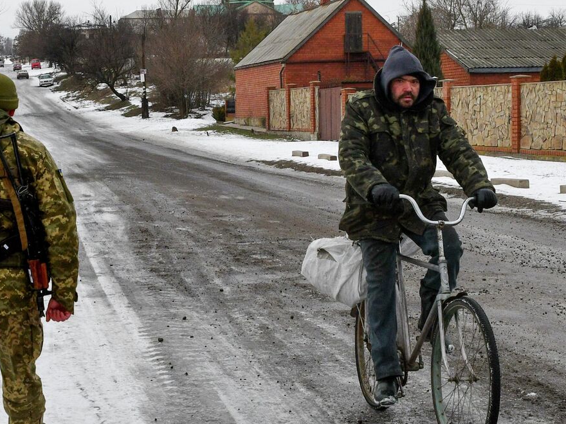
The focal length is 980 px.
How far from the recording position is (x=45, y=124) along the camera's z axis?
51.8 m

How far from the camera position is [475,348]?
14.6ft

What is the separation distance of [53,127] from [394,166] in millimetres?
46160

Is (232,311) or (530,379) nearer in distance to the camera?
(530,379)

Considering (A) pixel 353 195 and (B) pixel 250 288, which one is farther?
(B) pixel 250 288

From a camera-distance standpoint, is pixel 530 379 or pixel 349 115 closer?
pixel 349 115

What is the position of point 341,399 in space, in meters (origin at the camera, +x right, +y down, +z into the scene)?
(0.32, 1.05, 5.57)

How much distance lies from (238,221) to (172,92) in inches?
1686

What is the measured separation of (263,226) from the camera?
1282cm

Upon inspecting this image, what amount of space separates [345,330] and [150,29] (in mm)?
58655

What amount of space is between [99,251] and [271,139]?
27131 mm

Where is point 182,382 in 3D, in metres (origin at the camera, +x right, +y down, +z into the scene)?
(-0.61, 1.03, 5.90)

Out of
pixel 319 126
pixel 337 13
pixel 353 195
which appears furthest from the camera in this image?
pixel 337 13

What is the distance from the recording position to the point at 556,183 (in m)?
18.3

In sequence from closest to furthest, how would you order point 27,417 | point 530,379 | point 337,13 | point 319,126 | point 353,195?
point 27,417, point 353,195, point 530,379, point 319,126, point 337,13

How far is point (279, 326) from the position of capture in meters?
7.32

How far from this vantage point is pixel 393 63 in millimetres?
4751

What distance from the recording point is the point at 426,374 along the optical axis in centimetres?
611

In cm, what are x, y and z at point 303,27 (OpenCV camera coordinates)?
(102, -914, 4850)

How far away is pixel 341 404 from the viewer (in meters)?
5.48

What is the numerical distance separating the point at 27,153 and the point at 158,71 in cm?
5152

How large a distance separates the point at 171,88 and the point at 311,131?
1884cm

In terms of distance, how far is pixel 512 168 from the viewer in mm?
21703
